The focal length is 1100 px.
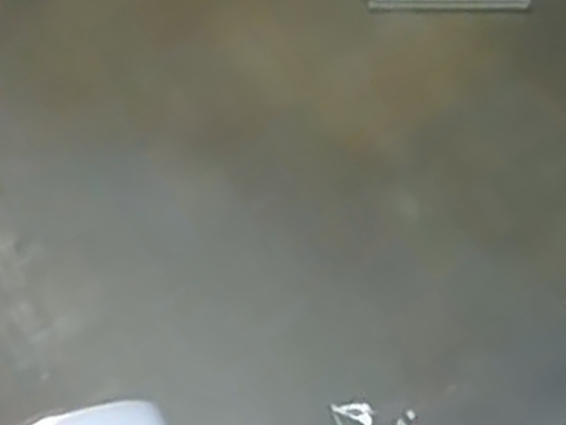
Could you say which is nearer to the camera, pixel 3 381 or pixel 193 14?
pixel 3 381

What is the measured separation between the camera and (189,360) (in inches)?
22.10

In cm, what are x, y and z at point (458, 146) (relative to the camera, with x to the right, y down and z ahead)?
(10.0, -3.8, 64.5)

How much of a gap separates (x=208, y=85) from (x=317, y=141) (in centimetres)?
7.1

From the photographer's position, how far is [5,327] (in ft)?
1.840

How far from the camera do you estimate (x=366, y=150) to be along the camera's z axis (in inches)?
24.98

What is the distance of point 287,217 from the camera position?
61.0cm

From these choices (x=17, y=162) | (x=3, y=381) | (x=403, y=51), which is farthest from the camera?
(x=403, y=51)

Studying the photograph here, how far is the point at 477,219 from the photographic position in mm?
626

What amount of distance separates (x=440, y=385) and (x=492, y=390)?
2.7 centimetres

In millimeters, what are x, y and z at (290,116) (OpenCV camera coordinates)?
(4, -55, 635)

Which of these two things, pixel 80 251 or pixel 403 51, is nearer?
pixel 80 251

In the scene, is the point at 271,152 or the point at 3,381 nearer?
the point at 3,381

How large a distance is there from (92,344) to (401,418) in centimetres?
16.2

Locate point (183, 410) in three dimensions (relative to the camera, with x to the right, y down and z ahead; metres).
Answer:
(-0.049, 0.099, 0.546)

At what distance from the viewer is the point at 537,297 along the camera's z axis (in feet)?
1.989

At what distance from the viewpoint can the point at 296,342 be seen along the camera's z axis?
57.9 centimetres

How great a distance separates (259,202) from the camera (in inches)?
24.07

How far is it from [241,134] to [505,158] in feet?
0.500

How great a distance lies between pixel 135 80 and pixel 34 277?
0.134 metres

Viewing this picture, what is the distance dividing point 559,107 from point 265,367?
0.792 ft

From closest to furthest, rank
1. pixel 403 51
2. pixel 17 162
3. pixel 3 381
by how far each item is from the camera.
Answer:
pixel 3 381 → pixel 17 162 → pixel 403 51

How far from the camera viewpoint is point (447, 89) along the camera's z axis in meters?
0.662
